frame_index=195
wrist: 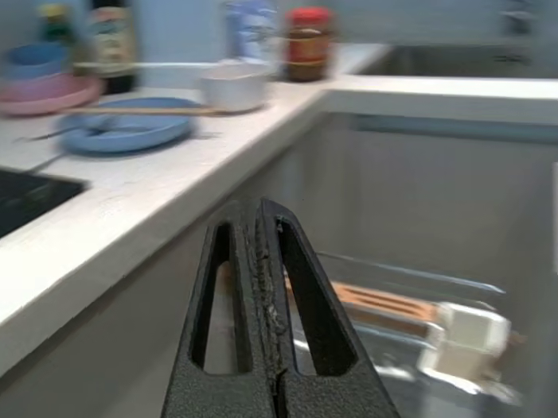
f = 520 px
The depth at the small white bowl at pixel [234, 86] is 29.2 inches.
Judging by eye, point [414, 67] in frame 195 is 52.0 inches from the camera.
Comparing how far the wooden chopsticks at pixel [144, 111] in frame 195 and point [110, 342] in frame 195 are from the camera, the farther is the wooden chopsticks at pixel [144, 111] in frame 195.
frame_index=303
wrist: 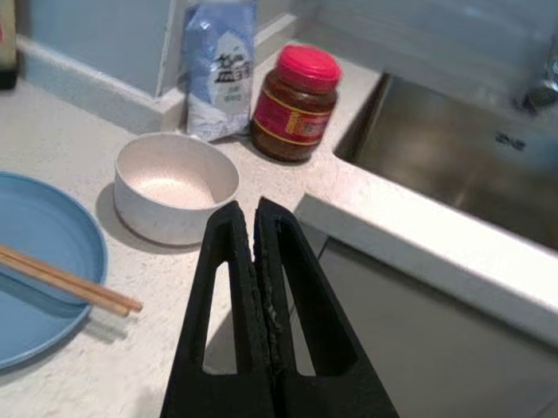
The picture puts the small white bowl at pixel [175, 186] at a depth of 19.8 inches.
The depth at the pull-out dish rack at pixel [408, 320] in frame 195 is 29.7 inches.
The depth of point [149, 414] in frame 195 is 22.0 inches.
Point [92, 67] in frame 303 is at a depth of 22.8 inches.
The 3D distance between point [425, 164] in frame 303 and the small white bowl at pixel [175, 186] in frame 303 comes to 27.1 inches.
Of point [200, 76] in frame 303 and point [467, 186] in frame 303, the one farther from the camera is point [467, 186] in frame 303.
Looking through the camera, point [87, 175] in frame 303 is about 19.4 inches away.
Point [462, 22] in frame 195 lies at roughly 52.4 inches from the camera.
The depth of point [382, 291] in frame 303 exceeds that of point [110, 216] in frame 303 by 7.5 inches.
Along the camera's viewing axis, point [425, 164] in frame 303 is 42.1 inches out.
